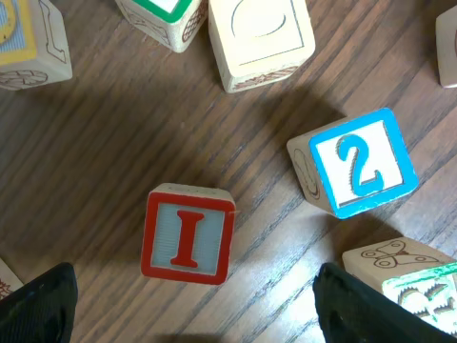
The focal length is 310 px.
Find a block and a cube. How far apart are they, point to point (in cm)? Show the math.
Block: pixel (188, 227), depth ≈ 10.5 cm
Cube: pixel (349, 157), depth ≈ 10.2 cm
Gap across the image ≈ 5.8 cm
Depth gap = 10.5 - 10.2 = 0.3 cm
Total distance = √(gap across the image² + depth gap²) = √(5.8² + 0.3²) = 5.8 cm
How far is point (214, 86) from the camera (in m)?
0.133
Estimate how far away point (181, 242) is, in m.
0.105
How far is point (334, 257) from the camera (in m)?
0.134
